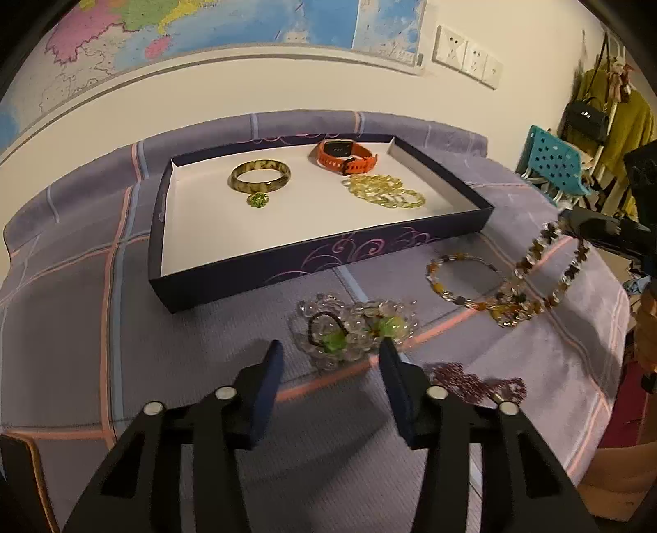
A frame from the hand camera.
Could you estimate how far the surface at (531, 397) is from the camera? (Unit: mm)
Approx. 118 mm.
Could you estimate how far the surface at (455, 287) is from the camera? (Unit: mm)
Approx. 176 mm.
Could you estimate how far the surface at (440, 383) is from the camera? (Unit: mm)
Approx. 124 mm.
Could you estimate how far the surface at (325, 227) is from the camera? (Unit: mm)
Approx. 198 mm.
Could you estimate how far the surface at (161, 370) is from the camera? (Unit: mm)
Approx. 110 mm.
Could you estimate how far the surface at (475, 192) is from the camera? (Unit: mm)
Approx. 228 mm.
